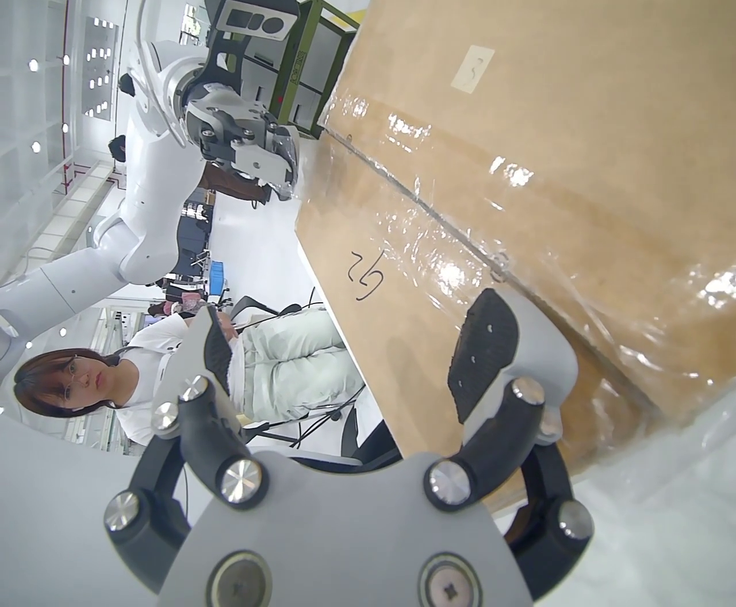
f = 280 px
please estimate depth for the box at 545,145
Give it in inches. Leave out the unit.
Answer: 3.9
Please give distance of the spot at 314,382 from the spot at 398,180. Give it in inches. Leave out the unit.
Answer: 32.1
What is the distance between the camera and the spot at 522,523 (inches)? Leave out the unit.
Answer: 2.4
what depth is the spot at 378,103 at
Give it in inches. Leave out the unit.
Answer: 7.7
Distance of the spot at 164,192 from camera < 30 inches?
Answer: yes
